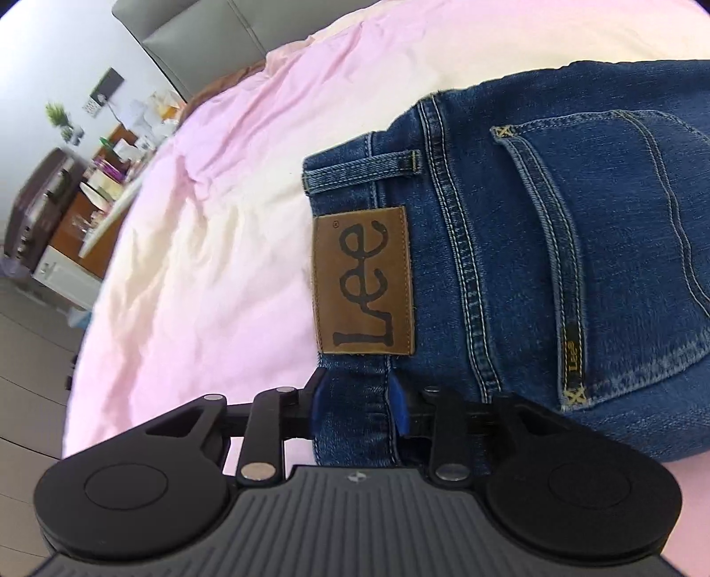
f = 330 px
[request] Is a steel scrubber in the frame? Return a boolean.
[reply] False
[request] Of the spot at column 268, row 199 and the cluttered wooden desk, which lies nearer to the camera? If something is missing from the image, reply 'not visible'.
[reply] The spot at column 268, row 199.
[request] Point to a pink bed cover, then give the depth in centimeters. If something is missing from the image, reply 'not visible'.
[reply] column 213, row 266, 25.5 centimeters
